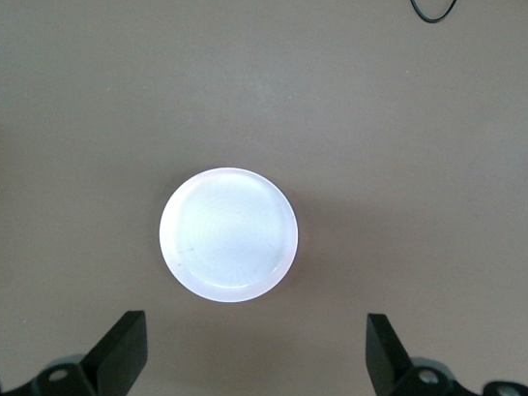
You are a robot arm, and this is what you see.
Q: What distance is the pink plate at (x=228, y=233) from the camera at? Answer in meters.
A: Somewhere near 0.519m.
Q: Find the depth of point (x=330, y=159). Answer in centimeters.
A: Close to 50.5cm.
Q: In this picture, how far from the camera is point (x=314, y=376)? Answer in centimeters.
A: Somewhere near 55.2cm.
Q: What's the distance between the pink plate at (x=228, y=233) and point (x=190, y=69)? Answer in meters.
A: The distance is about 0.226m.
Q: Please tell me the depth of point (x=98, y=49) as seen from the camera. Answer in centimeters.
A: It's 49.5cm away.
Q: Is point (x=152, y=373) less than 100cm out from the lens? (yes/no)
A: Yes.
